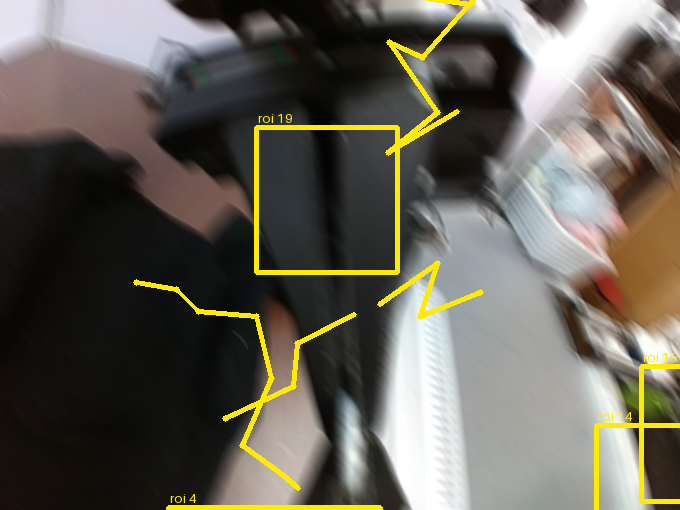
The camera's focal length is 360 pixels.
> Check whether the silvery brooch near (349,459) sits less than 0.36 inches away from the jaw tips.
No.
